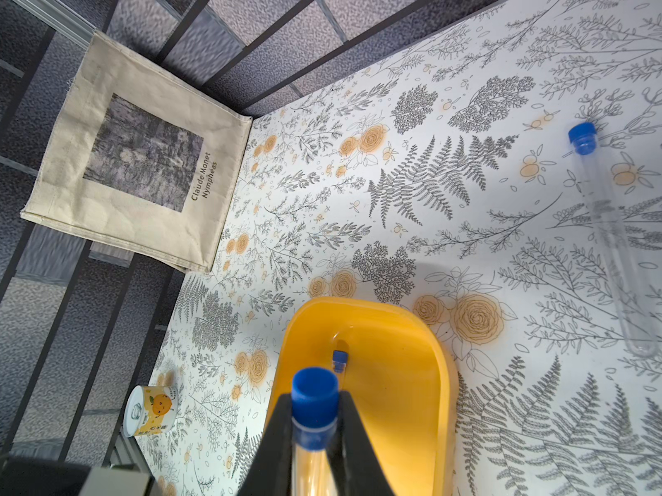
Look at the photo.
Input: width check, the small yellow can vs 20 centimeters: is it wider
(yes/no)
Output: No.
